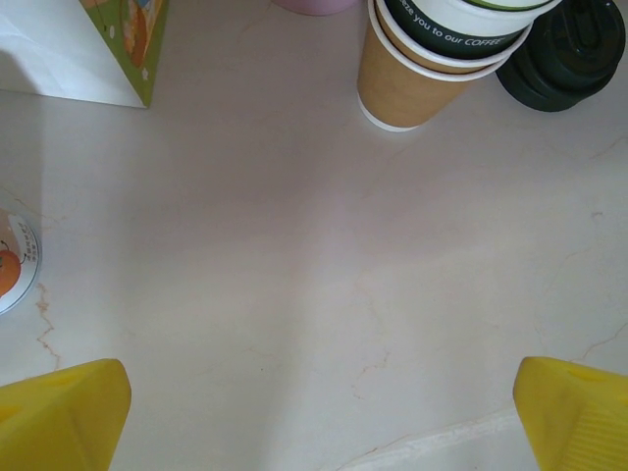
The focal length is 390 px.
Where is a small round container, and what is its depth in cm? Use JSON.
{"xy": [14, 260], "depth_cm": 22.2}
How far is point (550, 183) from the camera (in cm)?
30.4
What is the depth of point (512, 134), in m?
0.308
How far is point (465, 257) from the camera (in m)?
0.284
